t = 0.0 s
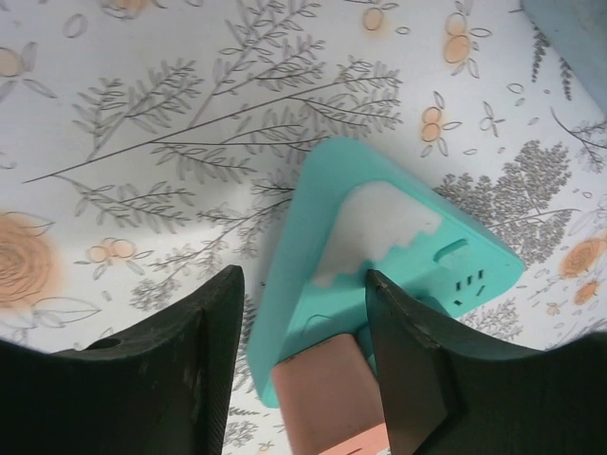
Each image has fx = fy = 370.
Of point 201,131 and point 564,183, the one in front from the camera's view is point 201,131.
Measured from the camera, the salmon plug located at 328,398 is 15 cm away.
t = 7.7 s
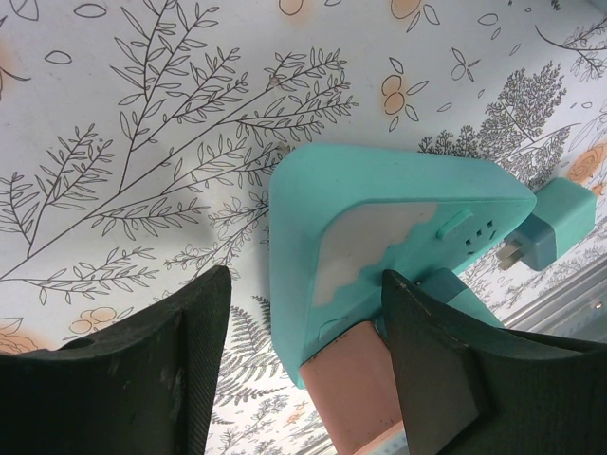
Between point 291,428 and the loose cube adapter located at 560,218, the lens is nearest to the loose cube adapter located at 560,218.
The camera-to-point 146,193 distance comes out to 13 cm.
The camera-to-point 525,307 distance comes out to 33 cm.
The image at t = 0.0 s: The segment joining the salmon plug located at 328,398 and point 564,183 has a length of 19 cm.
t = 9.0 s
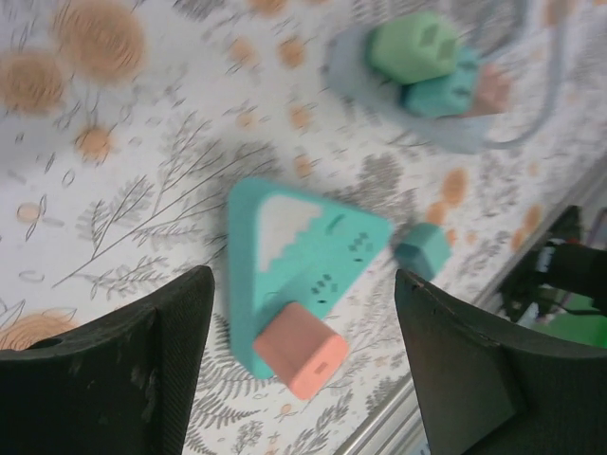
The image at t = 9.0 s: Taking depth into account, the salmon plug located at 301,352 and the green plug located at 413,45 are 19 cm apart.
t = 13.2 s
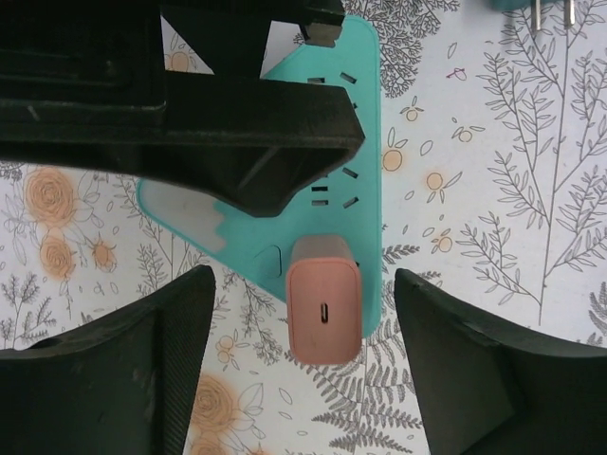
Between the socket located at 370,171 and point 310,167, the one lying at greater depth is the socket located at 370,171.
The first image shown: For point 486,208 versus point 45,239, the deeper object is point 486,208.
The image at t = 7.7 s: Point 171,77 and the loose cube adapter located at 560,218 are 22 cm apart.
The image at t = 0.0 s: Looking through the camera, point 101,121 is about 14 cm away.
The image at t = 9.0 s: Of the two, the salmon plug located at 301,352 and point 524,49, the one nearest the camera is the salmon plug located at 301,352.
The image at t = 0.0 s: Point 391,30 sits 15 cm from the camera.
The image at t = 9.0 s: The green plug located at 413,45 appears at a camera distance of 22 cm.
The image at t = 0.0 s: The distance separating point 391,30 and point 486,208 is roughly 11 cm.
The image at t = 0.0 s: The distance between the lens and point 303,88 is 15 cm.
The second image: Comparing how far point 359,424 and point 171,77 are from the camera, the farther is point 359,424.
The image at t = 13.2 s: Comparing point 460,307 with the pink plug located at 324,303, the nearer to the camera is point 460,307.
